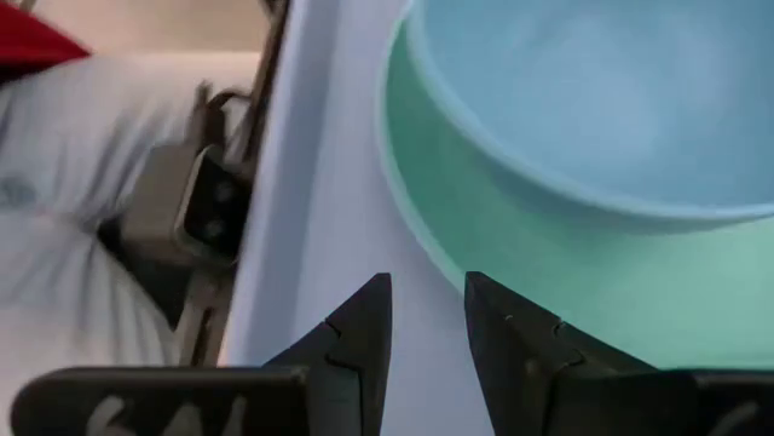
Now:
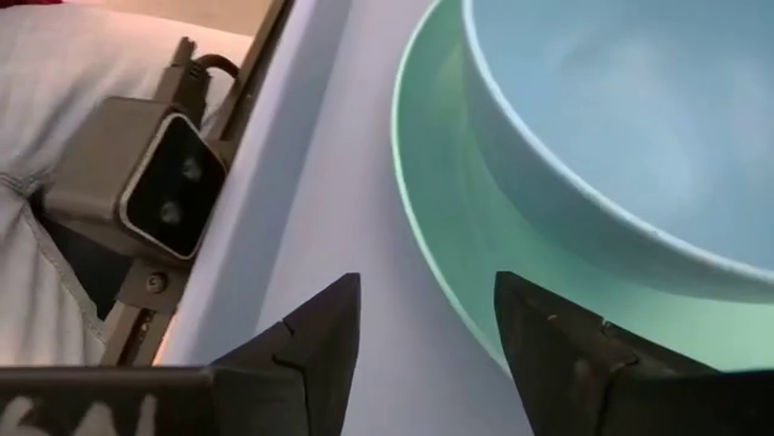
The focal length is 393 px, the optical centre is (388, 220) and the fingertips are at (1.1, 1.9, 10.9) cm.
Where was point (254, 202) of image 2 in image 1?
[278, 210]
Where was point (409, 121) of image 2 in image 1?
[398, 126]
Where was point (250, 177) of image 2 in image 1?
[272, 190]
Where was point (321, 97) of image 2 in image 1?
[322, 108]
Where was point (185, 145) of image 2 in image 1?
[215, 176]
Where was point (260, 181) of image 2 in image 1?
[280, 191]
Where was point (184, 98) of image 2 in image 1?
[209, 134]
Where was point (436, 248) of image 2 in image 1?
[440, 234]
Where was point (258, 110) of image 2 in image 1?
[269, 132]
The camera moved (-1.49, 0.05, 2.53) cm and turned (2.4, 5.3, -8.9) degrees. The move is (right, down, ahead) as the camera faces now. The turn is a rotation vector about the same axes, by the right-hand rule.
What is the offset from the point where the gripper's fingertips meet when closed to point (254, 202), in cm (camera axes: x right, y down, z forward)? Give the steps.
Match in image 1: (278, 210)
Lens distortion: small
With the camera's turn undone = (278, 210) rotated by (-2.4, -5.3, 8.9) degrees = (240, 206)
Shift in x = 240 - 254 = -14 px
Pixels from centre = 240 - 388 = -148 px
Depth = (focal length * move right - pixels from centre * move ahead) / shift = (393 * (-1.49) - (-148) * 2.53) / (-14) = (-585.57 - (-374.44)) / (-14) = -211.13 / (-14) = 15.1 cm
Right of the camera = (x - centre x) * depth / focal length = (254 - 388) * 15.1 / 393 = -5.1 cm
Down from the camera = (y - centre y) * depth / focal length = (202 - 220) * 15.1 / 393 = -0.7 cm
Offset = (right, down, depth) - fingertips = (-5.1, -0.7, 15.1) - (1.1, 1.9, 10.9) = (-6.2, -2.6, 4.2) cm
Between the fingers? no
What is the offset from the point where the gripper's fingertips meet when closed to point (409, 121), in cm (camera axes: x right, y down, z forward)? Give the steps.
Match in image 1: (398, 126)
Lens distortion: small
With the camera's turn undone = (398, 126) rotated by (-2.4, -5.3, 8.9) degrees = (375, 143)
Shift in x = 375 - 409 = -34 px
Pixels from centre = 375 - 388 = -13 px
Depth = (focal length * move right - pixels from centre * move ahead) / shift = (393 * (-1.49) - (-13) * 2.53) / (-34) = (-585.57 - (-32.89)) / (-34) = -552.68 / (-34) = 16.3 cm
Right of the camera = (x - centre x) * depth / focal length = (409 - 388) * 16.3 / 393 = 0.9 cm
Down from the camera = (y - centre y) * depth / focal length = (121 - 220) * 16.3 / 393 = -4.1 cm
Offset = (right, down, depth) - fingertips = (0.9, -4.1, 16.3) - (1.1, 1.9, 10.9) = (-0.2, -6.0, 5.4) cm
Between the fingers? no
